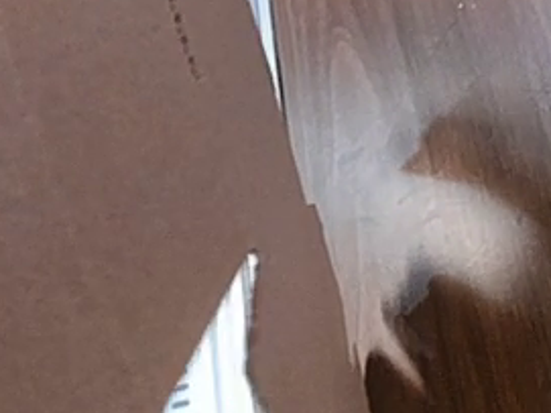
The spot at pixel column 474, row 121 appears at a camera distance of 37.4 centimetres.
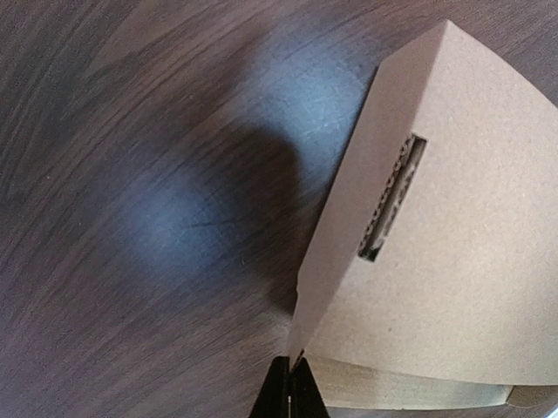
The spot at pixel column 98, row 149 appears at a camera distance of 10.5 centimetres.
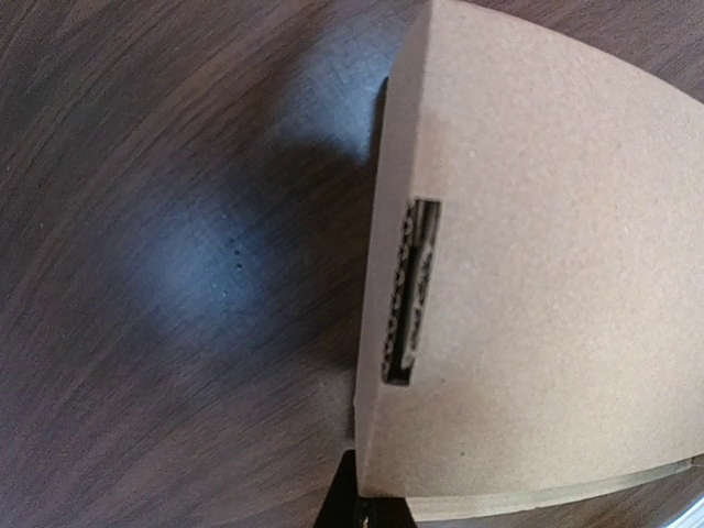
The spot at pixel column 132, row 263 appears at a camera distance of 10.2 centimetres.
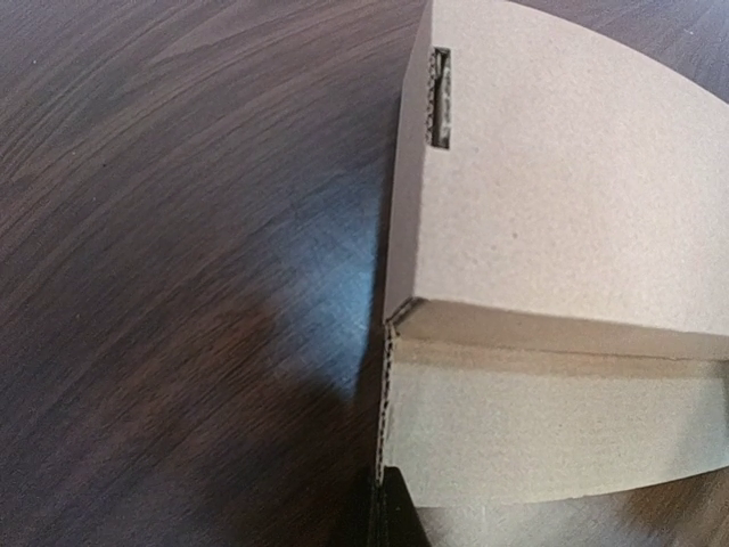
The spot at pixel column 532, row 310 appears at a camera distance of 6.4 centimetres.
